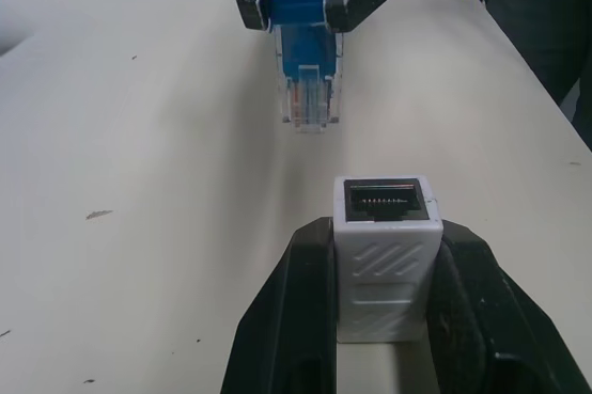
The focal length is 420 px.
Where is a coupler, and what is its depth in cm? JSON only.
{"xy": [386, 253], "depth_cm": 8.0}
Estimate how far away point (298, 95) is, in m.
0.09
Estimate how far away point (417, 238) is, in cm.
7.8
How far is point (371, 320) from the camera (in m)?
0.09
